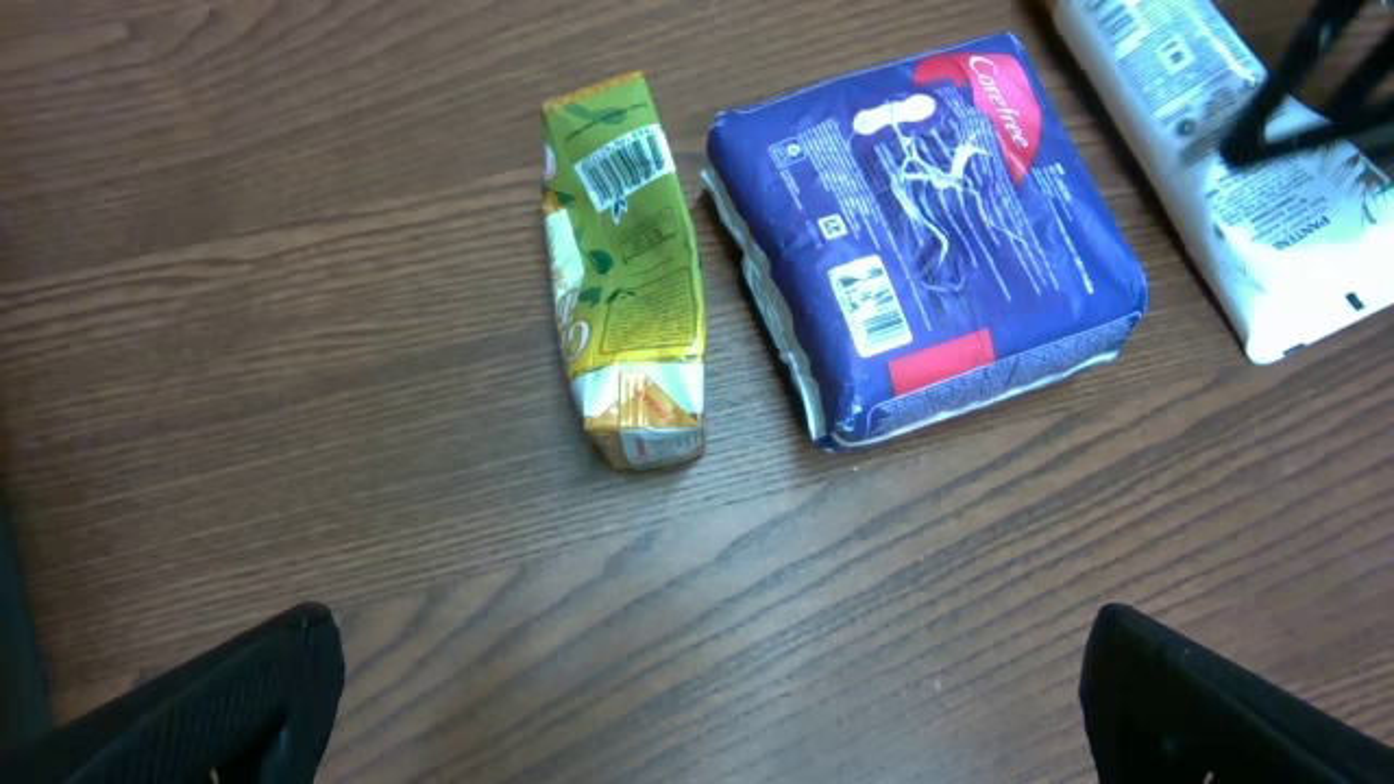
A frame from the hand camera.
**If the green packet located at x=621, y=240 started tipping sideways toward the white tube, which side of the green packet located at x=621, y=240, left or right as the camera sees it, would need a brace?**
right

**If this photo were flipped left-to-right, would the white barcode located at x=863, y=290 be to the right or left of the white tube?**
right

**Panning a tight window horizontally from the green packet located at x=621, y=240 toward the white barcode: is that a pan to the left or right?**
right

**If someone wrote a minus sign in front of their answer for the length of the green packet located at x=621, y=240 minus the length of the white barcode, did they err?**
yes

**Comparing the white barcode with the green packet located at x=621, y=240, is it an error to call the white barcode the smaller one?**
no

